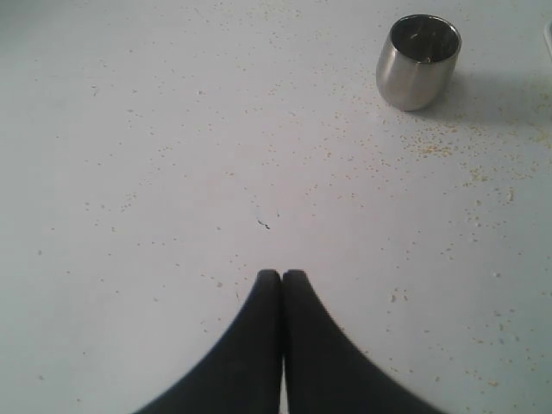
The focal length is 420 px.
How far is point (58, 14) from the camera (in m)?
0.557
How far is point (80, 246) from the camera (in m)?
0.395
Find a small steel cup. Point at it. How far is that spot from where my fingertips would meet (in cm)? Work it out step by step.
Where the fingertips would meet: at (280, 301), depth: about 12.0 cm
Small steel cup: at (415, 75), depth: about 40.2 cm
Ahead = object depth - fingertip depth = 40.2 - 12.0 = 28.2 cm
Right of the fingertips: about 13.1 cm
Down from the fingertips: about -13.8 cm
Straight-line distance = sqrt(ahead^2 + right^2 + down^2) = sqrt(28.2^2 + 13.1^2 + (-13.8)^2) = 34.0 cm
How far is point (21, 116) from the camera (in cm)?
47.5
